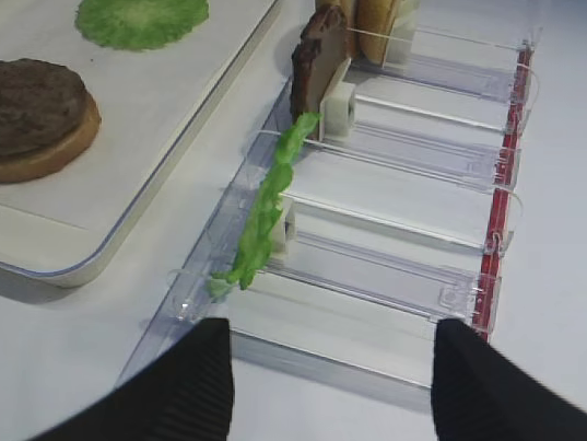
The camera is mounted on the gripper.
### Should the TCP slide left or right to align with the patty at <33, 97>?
My answer: left.

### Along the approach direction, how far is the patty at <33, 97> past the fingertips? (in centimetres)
27.4 centimetres or so.

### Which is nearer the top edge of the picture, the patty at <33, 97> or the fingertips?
The patty at <33, 97> is nearer the top of the picture than the fingertips.

